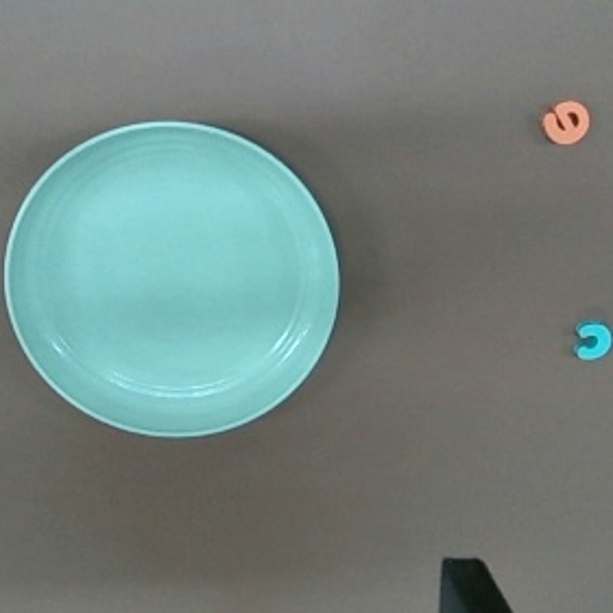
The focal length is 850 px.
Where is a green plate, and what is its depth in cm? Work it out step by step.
Position in the image: (169, 271)
Edges: (5, 279), (339, 279)
Size in the image = 339 - 5 = 334 px
True size ~ 19.7 cm
Depth = focal length * true size / size in the image = 850 * 19.7 / 334 = 50.1 cm
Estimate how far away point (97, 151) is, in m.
0.483
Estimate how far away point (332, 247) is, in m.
0.493
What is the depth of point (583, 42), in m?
0.486
